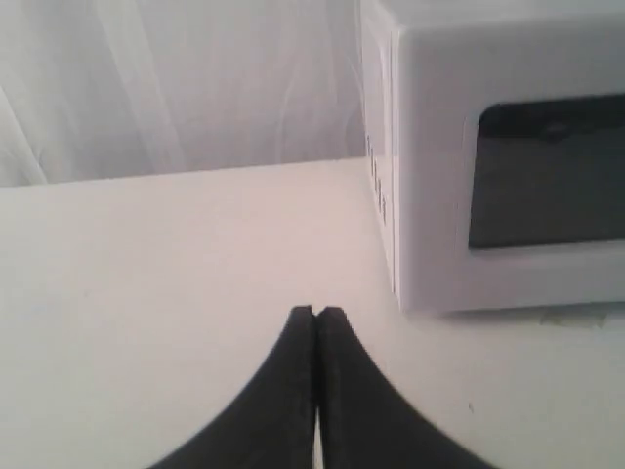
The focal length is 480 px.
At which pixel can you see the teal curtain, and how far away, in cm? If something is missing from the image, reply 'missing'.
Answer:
missing
